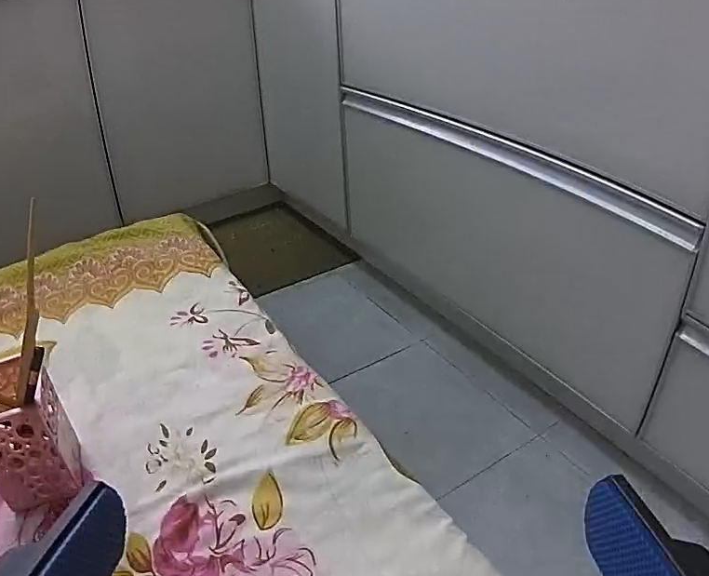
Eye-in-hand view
> Depth estimate for pixel (245, 347), please.
54.9 centimeters
> From where this photo was taken, how far away is pixel (83, 152)?
117.5 centimeters
> What's farther from the viewpoint: pixel (426, 252) or pixel (368, 525)?
pixel (426, 252)
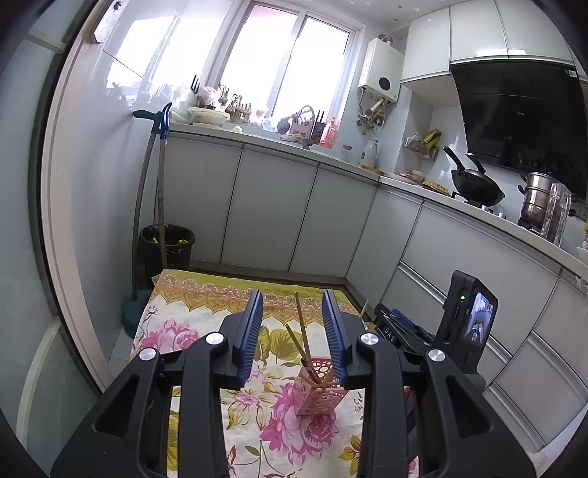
> Depth estimate for pixel (105, 310), please.
50.6 centimeters
> From where this photo was taken, how far away is pixel (412, 75)?
112.4 centimeters
> What's farther from the viewpoint: pixel (344, 364) or pixel (429, 328)?
pixel (429, 328)
